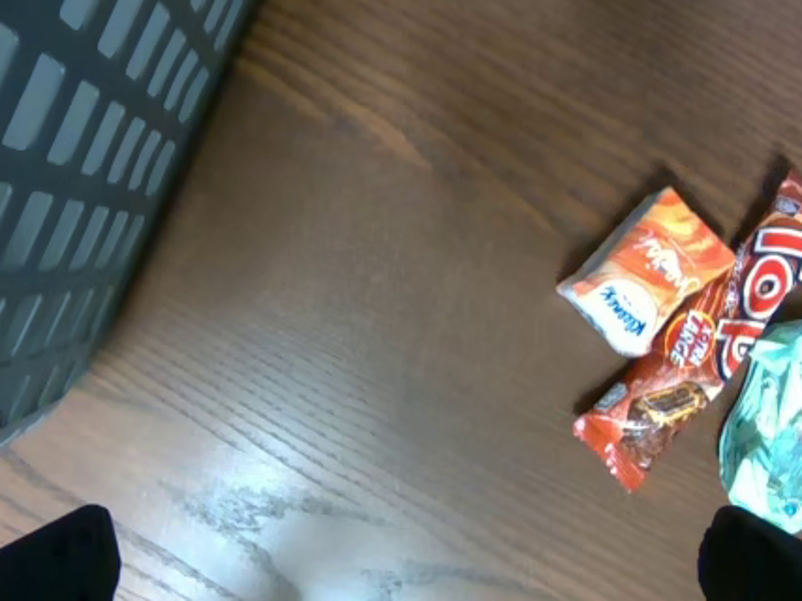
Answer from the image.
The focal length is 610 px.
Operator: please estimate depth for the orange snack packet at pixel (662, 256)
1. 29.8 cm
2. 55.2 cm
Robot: 1. 29.8 cm
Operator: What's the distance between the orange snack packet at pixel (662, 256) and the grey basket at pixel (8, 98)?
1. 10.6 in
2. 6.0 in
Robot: 1. 10.6 in
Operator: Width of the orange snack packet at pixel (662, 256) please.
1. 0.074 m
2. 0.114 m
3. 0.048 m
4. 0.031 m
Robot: 3. 0.048 m
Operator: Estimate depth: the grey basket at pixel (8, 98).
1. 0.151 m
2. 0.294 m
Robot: 1. 0.151 m
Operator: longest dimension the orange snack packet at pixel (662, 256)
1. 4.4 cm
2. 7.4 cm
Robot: 2. 7.4 cm
